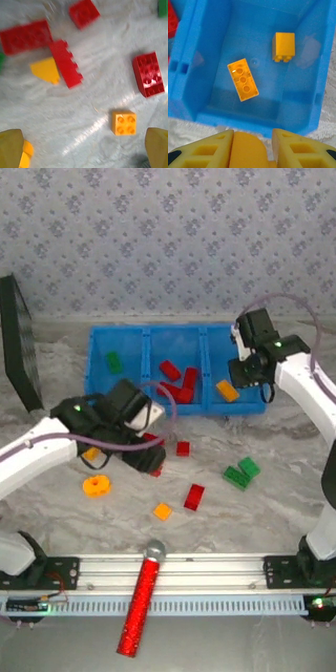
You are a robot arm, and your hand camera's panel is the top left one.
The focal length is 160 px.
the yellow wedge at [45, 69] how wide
0.027 m

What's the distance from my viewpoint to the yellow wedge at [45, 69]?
0.204 m

